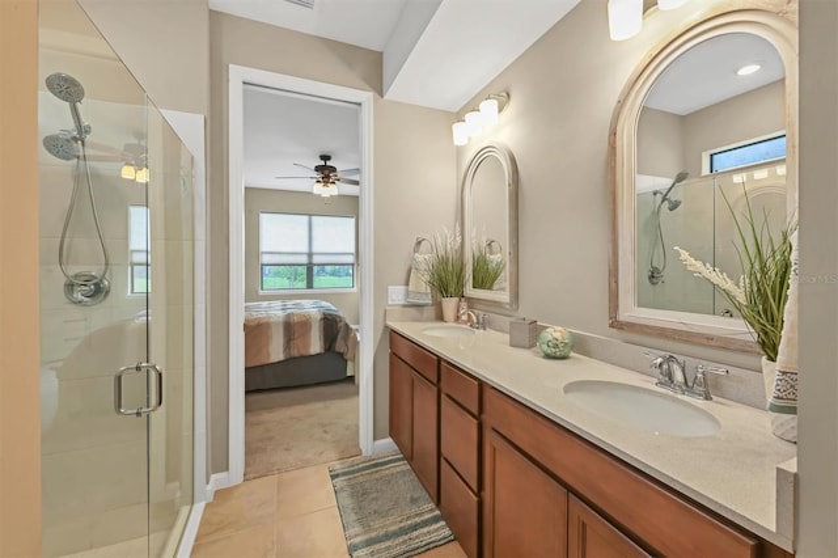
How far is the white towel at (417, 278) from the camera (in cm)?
243.6
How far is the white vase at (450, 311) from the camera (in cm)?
241.8
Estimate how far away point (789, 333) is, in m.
0.750
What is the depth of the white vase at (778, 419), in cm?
80.7
